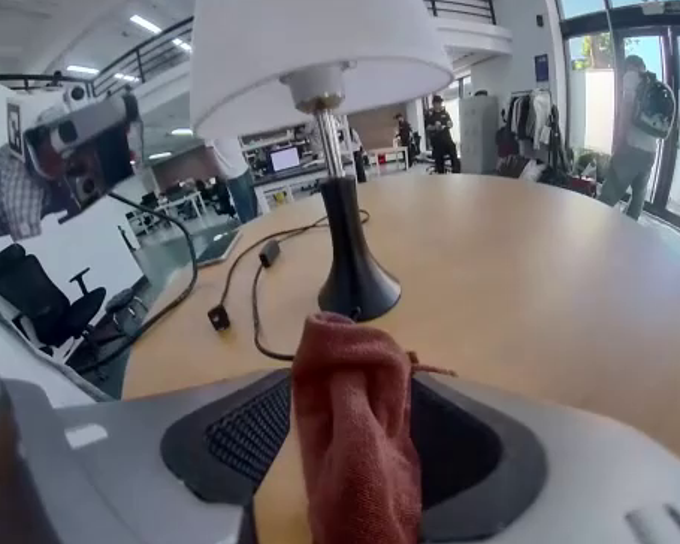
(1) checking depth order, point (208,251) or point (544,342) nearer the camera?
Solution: Point (544,342)
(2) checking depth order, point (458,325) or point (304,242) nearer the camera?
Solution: Point (458,325)
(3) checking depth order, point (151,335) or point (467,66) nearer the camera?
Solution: Point (151,335)
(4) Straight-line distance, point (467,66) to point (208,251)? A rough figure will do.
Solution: 560 cm
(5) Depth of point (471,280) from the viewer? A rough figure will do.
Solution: 23 cm
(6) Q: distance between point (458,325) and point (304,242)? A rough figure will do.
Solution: 31 cm
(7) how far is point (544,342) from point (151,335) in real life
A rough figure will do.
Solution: 46 cm
